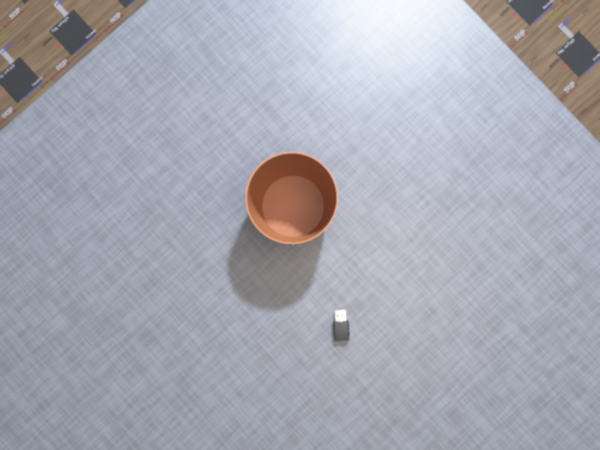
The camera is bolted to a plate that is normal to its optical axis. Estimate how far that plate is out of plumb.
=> 86°
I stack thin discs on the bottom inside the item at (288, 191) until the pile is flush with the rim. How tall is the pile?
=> 9.4 centimeters
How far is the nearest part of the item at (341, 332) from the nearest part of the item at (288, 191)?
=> 8.6 centimeters
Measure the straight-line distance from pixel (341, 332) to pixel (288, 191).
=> 16.7 centimeters
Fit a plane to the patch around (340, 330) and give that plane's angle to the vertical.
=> 90°
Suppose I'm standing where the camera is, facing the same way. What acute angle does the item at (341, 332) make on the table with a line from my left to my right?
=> 87°
